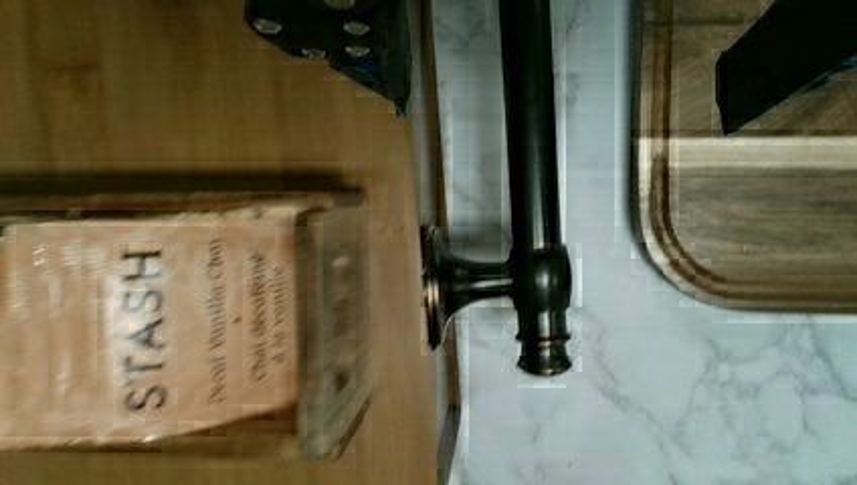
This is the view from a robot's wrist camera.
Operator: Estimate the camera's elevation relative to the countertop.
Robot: 14 inches.
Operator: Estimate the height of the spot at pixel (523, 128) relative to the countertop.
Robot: 3 inches.
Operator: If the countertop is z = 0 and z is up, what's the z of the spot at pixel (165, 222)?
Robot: 7 inches.
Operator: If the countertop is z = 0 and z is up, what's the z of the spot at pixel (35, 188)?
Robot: 5 inches.
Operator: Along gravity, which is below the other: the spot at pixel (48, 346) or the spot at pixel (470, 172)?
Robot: The spot at pixel (470, 172).
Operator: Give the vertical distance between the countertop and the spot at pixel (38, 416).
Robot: 7 inches.
